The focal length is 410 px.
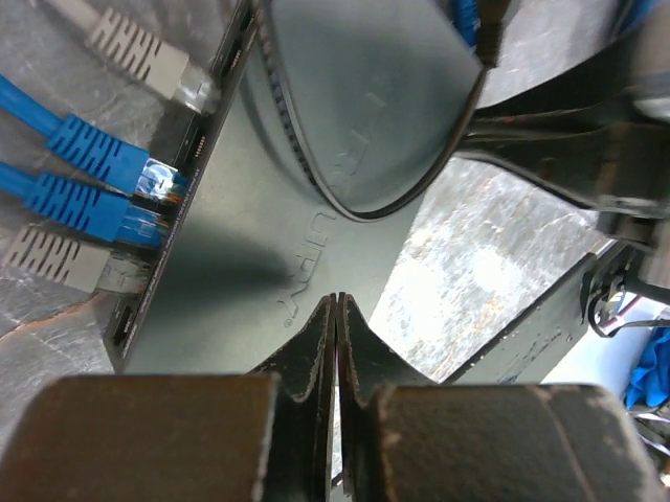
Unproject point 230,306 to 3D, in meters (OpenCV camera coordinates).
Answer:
(-0.037, 0.018, 0.139)

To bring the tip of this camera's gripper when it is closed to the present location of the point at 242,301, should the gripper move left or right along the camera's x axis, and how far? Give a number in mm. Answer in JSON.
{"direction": "left", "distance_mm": 32}

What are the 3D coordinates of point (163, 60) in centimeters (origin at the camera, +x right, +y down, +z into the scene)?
(-5.3, -5.7, 12.0)

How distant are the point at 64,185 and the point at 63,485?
10.6 centimetres

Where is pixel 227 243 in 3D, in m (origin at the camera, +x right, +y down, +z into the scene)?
(-0.036, -0.003, 0.130)

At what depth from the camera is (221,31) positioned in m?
0.133

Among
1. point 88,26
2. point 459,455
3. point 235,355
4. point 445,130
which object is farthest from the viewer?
point 445,130

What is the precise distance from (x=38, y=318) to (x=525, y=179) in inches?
7.06

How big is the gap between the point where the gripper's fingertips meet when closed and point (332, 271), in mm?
19

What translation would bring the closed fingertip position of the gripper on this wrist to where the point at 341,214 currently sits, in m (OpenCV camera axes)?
(0.002, -0.033, 0.003)

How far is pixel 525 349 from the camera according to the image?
1.266 ft

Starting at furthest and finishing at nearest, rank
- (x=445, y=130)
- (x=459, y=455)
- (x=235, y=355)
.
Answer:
(x=445, y=130) > (x=235, y=355) > (x=459, y=455)

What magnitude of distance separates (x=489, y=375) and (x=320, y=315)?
0.280m

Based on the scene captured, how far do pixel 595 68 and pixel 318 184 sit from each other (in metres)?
0.095

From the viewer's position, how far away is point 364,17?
0.442ft

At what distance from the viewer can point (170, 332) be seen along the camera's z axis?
0.420 feet

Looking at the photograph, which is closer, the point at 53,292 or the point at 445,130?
the point at 53,292

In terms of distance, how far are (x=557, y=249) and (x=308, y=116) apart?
31.2 cm

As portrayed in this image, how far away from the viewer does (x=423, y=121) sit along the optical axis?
168 millimetres

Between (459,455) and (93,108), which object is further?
(93,108)

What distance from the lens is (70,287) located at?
129mm

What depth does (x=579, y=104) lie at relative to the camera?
0.134 metres

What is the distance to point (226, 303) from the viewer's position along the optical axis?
5.42 inches

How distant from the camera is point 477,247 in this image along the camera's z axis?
10.88 inches

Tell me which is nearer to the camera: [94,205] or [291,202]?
[94,205]

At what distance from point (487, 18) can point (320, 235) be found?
12.3 cm

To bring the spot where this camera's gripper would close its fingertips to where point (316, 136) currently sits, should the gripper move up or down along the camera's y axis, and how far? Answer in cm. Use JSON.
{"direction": "up", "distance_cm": 5.8}
